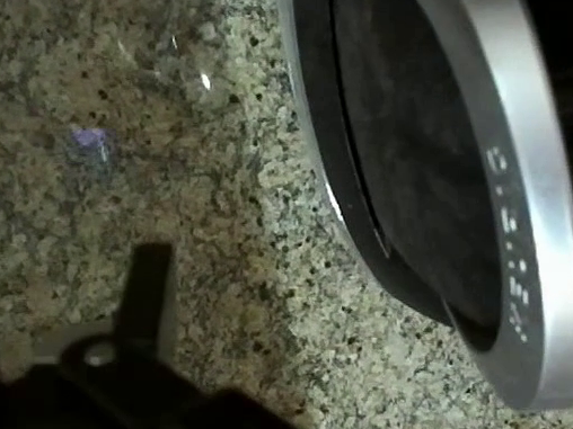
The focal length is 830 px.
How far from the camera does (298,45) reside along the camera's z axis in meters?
0.36

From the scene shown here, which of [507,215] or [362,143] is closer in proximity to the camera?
[507,215]

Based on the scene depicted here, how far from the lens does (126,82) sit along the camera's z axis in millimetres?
493

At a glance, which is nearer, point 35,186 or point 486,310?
point 486,310

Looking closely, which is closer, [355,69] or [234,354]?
[355,69]

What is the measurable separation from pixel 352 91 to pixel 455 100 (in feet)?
0.31

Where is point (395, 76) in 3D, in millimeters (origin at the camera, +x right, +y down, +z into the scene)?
(34, -43, 259)

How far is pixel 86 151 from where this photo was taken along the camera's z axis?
0.49 meters

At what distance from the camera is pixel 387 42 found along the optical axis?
0.849ft

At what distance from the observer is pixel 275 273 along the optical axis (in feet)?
1.85

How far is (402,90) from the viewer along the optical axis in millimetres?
255

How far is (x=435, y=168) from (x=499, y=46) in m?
0.07

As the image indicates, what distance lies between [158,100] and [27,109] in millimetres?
78

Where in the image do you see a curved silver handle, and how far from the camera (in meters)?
(525, 168), 0.178 meters

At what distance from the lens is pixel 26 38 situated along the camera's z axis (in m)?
0.47

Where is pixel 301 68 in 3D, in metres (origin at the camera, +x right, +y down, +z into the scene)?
(0.006, -0.065, 0.362)

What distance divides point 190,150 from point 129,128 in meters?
0.04

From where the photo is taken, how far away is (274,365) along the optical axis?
1.920ft
